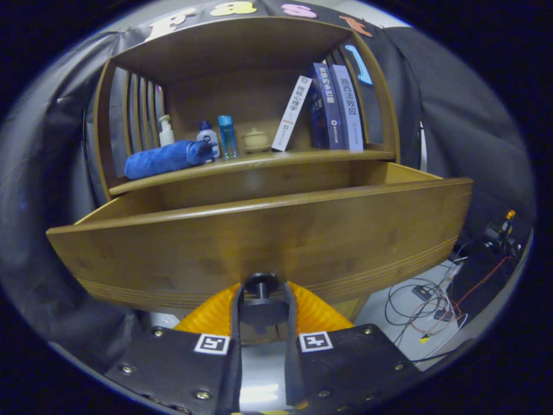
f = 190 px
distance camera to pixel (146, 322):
51 cm.
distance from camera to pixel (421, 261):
16 cm.
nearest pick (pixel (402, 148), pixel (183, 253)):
Pixel (183, 253).
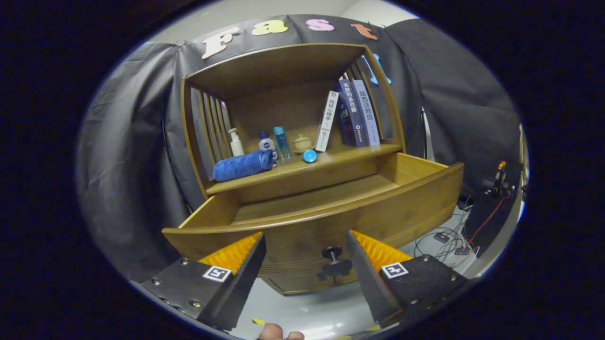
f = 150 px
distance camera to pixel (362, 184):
45 cm.
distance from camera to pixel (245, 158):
38 cm.
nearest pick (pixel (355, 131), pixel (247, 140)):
Pixel (355, 131).
